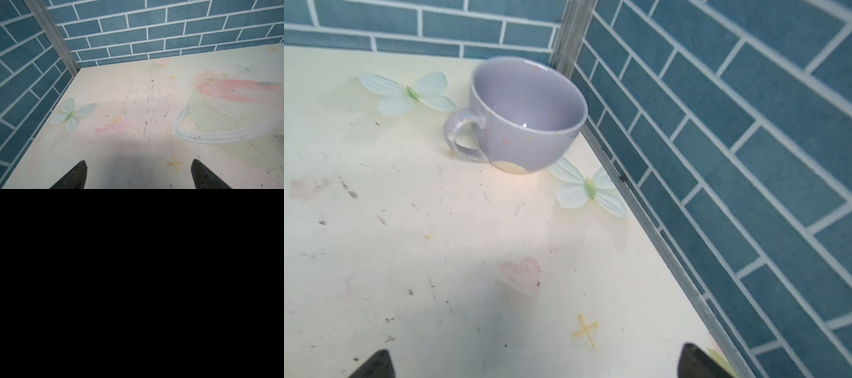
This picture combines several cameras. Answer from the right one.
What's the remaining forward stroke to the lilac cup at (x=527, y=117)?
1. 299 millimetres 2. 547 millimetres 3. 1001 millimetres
1
